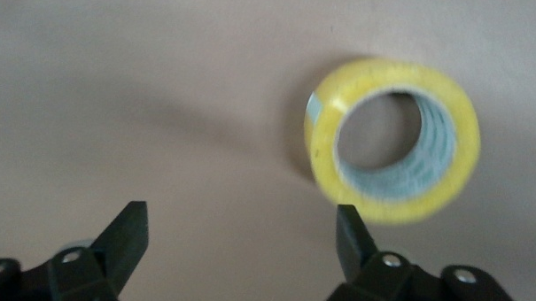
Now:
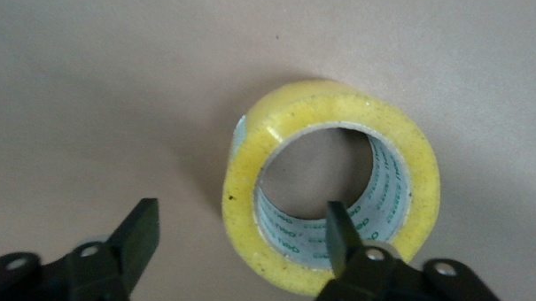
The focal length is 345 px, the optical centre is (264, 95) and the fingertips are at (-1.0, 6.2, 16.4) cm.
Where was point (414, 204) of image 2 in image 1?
[459, 145]
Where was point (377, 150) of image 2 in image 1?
[424, 105]
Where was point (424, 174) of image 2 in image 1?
[465, 121]
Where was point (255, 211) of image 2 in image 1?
[336, 162]
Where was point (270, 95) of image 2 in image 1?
[332, 73]
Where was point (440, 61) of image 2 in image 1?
[468, 29]
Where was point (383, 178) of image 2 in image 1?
[431, 127]
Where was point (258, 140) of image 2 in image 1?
[331, 109]
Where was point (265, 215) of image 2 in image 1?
[343, 165]
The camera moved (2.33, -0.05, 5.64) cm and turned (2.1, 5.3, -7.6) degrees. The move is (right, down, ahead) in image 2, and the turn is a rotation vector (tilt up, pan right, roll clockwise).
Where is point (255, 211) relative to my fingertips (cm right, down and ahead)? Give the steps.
Match in image 1: (336, 162)
Lens distortion: small
Corrected for the turn = (336, 162) rotated by (-2.1, -5.3, 7.6) degrees = (294, 181)
Disparity in x = 294 - 255 = 39 px
Pixels from centre = 294 - 264 = 30 px
Depth = (focal length * move right - pixels from centre * move ahead) / disparity = (345 * 2.33 - 30 * 5.64) / 39 = (803.85 - 169.2) / 39 = 634.65 / 39 = 16.3 cm
Right of the camera = (x - centre x) * depth / focal length = (255 - 264) * 16.3 / 345 = -0.4 cm
Down from the camera = (y - centre y) * depth / focal length = (211 - 95) * 16.3 / 345 = 5.5 cm
Offset = (right, down, depth) - fingertips = (-0.4, 5.5, 16.3) - (-1.0, 6.2, 16.4) = (0.6, -0.7, -0.1) cm
Is that point where the fingertips would close? yes
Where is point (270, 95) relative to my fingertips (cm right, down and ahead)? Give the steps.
Match in image 1: (332, 73)
Lens distortion: small
Corrected for the turn = (332, 73) rotated by (-2.1, -5.3, 7.6) degrees = (301, 93)
Disparity in x = 301 - 270 = 31 px
Pixels from centre = 301 - 264 = 37 px
Depth = (focal length * move right - pixels from centre * move ahead) / disparity = (345 * 2.33 - 37 * 5.64) / 31 = (803.85 - 208.68) / 31 = 595.17 / 31 = 19.2 cm
Right of the camera = (x - centre x) * depth / focal length = (270 - 264) * 19.2 / 345 = 0.3 cm
Down from the camera = (y - centre y) * depth / focal length = (95 - 95) * 19.2 / 345 = 0.0 cm
Offset = (right, down, depth) - fingertips = (0.3, 0.0, 19.2) - (-1.0, 6.2, 16.4) = (1.3, -6.2, 2.8) cm
Is that point where the fingertips would close? no
